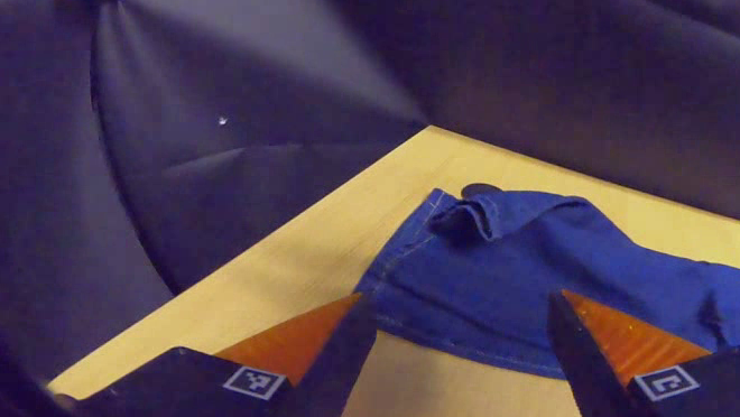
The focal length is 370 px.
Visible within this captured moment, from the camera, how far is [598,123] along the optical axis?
374 mm

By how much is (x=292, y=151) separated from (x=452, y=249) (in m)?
0.367

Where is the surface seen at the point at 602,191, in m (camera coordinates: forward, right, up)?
(0.446, 0.336, 0.016)

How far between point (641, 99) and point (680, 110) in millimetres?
52

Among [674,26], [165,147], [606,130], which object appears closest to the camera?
[674,26]

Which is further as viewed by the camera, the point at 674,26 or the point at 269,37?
the point at 269,37

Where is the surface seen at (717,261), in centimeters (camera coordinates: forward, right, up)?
(29.9, 42.6, -11.3)

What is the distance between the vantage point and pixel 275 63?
0.502 metres

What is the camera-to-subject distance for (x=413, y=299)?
0.318 m

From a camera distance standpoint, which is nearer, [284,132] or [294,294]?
[294,294]

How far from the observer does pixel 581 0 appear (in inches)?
10.01

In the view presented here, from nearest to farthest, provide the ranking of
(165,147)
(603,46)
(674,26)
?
(674,26) < (603,46) < (165,147)

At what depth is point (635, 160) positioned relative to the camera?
0.387 metres

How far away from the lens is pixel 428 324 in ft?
0.969

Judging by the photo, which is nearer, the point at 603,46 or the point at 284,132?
the point at 603,46

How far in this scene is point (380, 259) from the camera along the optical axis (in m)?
0.356

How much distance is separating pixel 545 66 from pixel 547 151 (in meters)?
0.167

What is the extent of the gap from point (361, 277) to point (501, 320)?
134mm

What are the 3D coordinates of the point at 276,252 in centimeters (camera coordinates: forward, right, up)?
(35.6, -9.6, -5.3)

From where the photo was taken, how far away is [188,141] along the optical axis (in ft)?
1.780

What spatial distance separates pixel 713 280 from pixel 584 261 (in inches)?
6.86

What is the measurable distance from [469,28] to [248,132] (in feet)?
1.321

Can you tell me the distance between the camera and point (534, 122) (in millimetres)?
437
